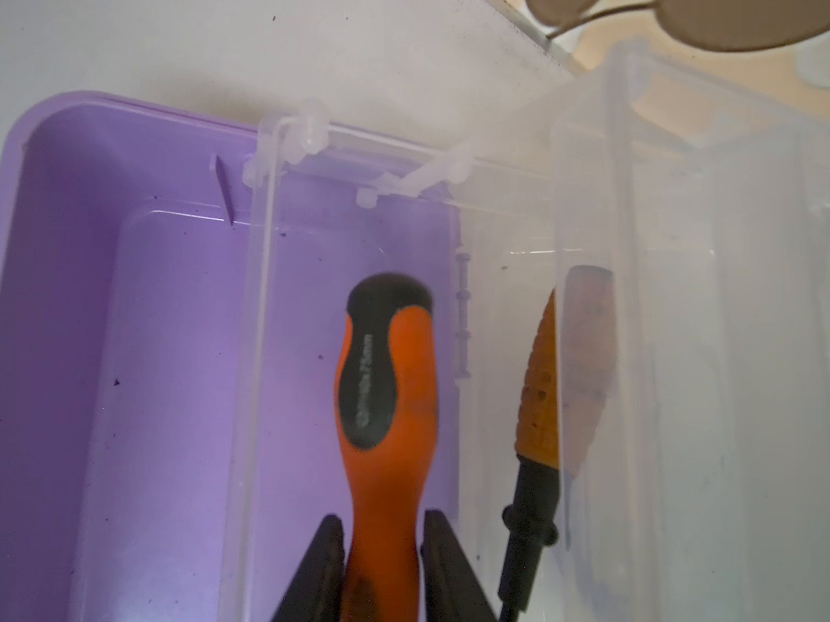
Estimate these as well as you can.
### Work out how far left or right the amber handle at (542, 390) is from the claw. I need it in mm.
54 millimeters to the right.

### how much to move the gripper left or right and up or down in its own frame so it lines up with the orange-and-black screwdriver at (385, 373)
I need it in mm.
2 millimeters to the right; 39 millimeters up.

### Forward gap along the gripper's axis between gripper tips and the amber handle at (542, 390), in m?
0.037 meters.

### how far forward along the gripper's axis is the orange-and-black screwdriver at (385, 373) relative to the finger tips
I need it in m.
0.010 meters.

